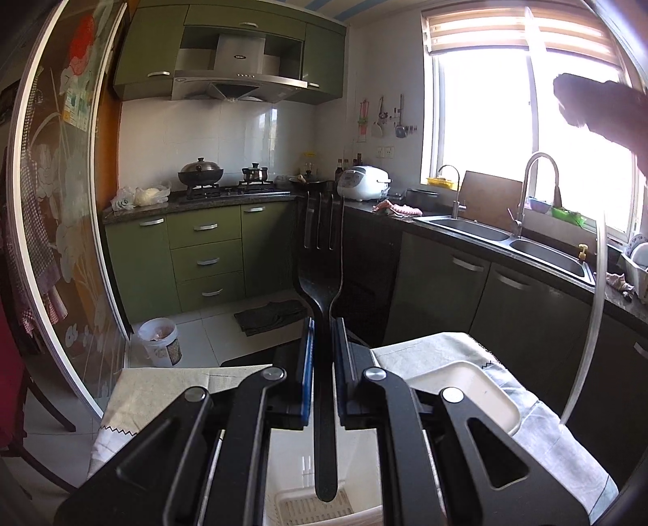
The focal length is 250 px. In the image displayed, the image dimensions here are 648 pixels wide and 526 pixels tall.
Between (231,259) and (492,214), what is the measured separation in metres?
1.563

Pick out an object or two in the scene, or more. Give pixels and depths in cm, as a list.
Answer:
- black fork [322,283]: 13.3 cm
- white utensil holder [466,384]: 28.6 cm
- cloth-covered table [162,389]: 25.5 cm

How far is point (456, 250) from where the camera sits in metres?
0.789

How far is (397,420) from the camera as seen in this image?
55mm

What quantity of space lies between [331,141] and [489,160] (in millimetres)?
1302

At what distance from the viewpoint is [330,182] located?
181.9cm

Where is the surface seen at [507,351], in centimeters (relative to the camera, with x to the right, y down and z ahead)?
(64.2, 29.9, 65.1)

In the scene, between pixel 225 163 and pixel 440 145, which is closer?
pixel 440 145

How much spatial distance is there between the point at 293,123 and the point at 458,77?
143.9 cm

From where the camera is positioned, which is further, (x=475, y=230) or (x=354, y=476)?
(x=475, y=230)

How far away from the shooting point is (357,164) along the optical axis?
174.5 cm

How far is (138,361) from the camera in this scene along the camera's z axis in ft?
3.516

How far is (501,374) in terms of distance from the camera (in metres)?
0.292

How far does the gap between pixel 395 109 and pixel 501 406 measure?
1790mm

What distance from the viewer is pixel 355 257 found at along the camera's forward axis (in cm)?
126.6

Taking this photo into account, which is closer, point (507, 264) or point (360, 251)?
point (507, 264)

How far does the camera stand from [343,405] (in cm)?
6.9

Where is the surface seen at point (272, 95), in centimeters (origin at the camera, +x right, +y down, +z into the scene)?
(-38.3, -132.3, 158.4)
